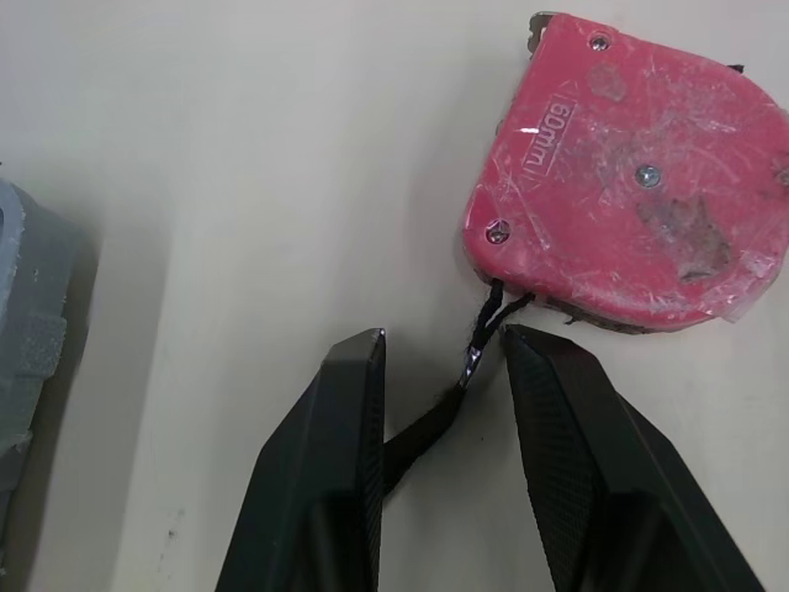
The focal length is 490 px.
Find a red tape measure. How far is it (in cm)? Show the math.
Location: (628, 210)
Edges: (595, 318), (688, 53)
Span in the image = sqrt((688 - 595)^2 + (318 - 53)^2) = 281 px
Actual span: about 5.9 cm
Depth = focal length * actual span / span in the image = 490 * 5.9 / 281 = 10.3 cm
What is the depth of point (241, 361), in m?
0.109
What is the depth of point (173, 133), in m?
0.126
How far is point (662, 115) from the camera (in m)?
0.097
